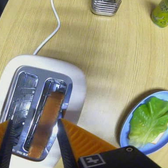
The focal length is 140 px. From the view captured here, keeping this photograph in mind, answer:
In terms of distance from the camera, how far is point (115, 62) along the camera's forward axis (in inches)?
14.58

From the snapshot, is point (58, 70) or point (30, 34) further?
point (30, 34)

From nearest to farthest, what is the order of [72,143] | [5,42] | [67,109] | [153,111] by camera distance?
[72,143] < [67,109] < [153,111] < [5,42]

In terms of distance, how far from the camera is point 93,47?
37.1 cm

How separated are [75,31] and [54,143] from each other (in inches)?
12.63

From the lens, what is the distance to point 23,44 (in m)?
0.364

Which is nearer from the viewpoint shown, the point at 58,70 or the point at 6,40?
the point at 58,70

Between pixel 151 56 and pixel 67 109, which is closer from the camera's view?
pixel 67 109

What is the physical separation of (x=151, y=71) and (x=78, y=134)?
0.324 metres

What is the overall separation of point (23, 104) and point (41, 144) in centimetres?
7.6

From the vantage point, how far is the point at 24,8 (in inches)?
14.73

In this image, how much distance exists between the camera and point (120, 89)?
1.201 ft

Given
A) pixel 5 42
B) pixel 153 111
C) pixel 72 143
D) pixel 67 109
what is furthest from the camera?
pixel 5 42

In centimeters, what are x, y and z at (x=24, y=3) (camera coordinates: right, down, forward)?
(-18.1, -30.5, 37.6)

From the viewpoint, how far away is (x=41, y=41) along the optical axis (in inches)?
14.45

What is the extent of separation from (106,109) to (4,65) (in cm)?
31.1

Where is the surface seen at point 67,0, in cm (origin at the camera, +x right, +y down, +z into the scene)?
(-3.1, -29.2, 38.1)

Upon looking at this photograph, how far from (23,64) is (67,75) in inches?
2.70

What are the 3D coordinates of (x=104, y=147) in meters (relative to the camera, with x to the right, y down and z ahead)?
(0.020, 0.056, 0.103)

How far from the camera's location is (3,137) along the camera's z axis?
4.07 inches

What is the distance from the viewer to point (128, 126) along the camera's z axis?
348 mm

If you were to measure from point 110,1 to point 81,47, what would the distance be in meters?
0.161

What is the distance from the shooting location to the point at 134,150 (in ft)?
0.291
